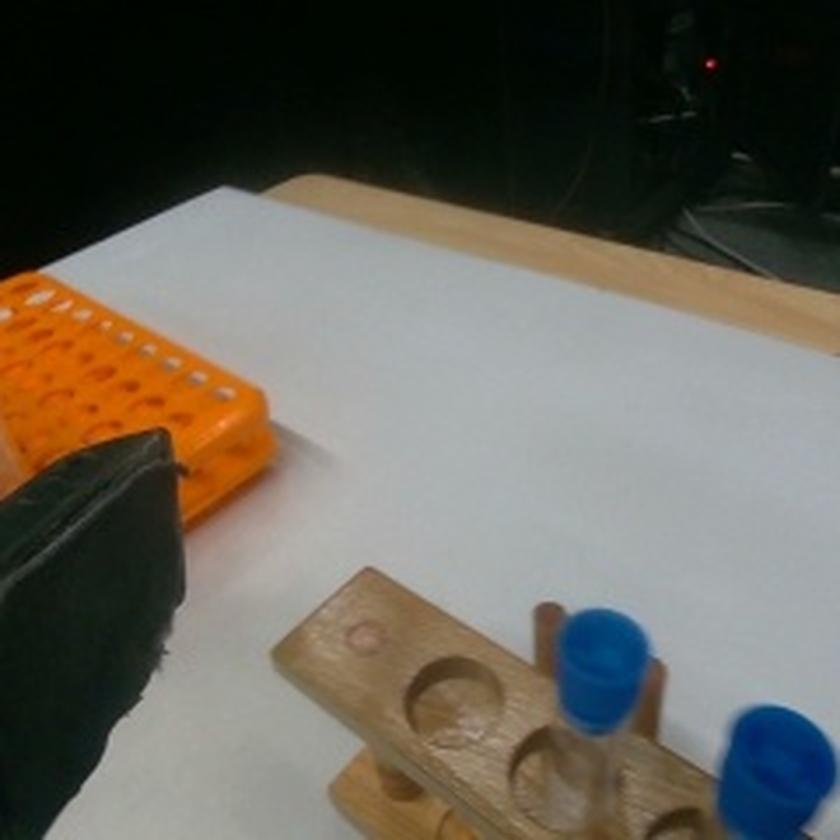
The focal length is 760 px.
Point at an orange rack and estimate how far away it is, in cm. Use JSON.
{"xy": [92, 379], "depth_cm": 37.1}
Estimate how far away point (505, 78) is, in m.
1.575
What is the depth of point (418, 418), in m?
0.395
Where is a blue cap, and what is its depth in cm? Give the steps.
Pixel: (778, 771)
Edges: (722, 773), (834, 773)
Apparent span = 834 - 722 = 112 px
True span ≈ 1.6 cm
Distance from the camera = focal length * true span / apparent span = 760 * 1.6 / 112 = 10.9 cm
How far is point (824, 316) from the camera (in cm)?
46.4
